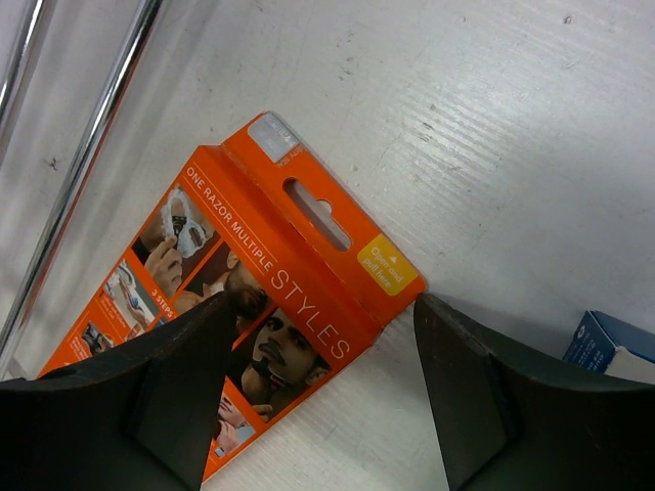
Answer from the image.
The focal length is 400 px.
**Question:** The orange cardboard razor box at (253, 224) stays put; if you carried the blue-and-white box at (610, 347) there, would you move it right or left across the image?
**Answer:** left

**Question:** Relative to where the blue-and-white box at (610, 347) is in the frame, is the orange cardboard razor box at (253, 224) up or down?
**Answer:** up

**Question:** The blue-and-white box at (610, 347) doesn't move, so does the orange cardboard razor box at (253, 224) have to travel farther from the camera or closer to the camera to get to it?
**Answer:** closer

